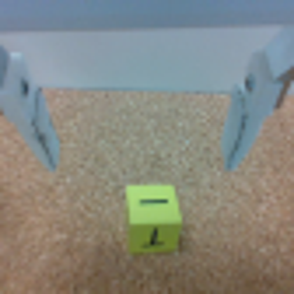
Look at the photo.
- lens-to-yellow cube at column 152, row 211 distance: 246 millimetres
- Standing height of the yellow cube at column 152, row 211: 35 millimetres
